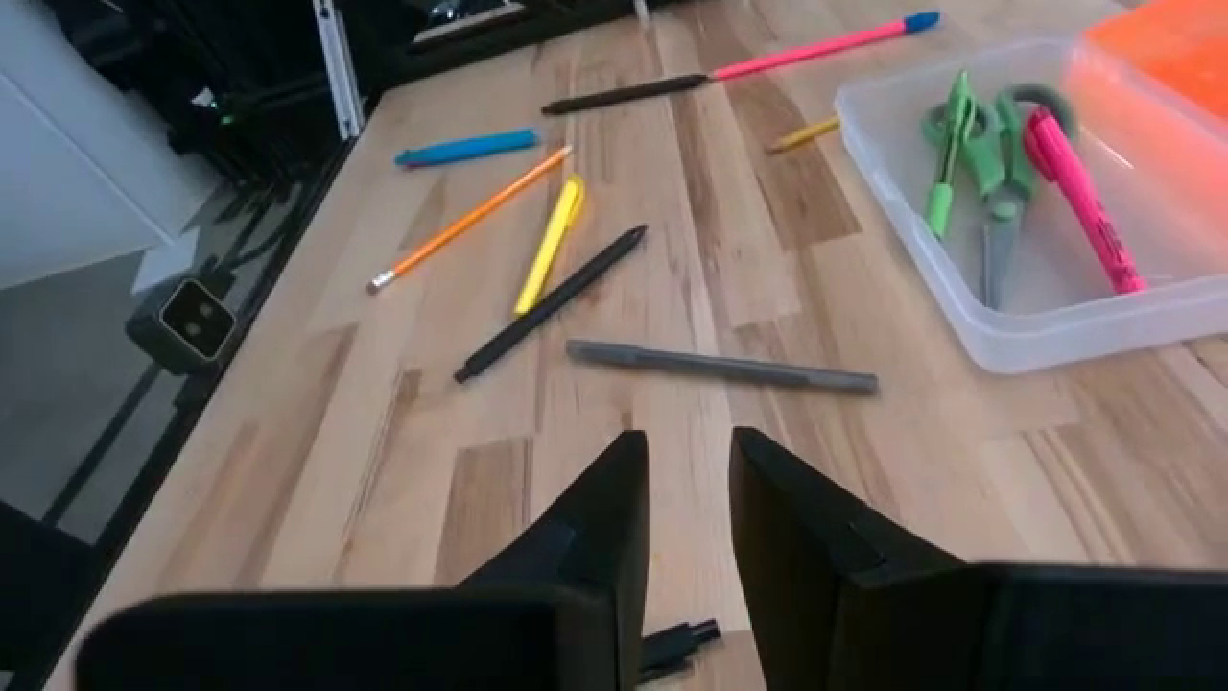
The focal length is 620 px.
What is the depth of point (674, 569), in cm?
23.2
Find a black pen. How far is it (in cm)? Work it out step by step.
Location: (509, 336)
Edge pixels: (456, 379), (645, 227)
Size in pixels = √((645 − 456)² + (379 − 227)²) = 243 px
True size ≈ 14.4 cm
Distance from the camera = focal length × true size ÷ size in pixels = 620 × 14.4 ÷ 243 = 36.7 cm
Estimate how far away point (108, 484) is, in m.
1.77
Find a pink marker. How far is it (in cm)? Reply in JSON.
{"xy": [764, 64], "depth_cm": 49.3}
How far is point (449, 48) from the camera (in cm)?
70.2
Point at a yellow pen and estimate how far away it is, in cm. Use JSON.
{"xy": [568, 202], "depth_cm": 41.7}
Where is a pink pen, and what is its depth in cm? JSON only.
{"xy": [1050, 152], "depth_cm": 30.6}
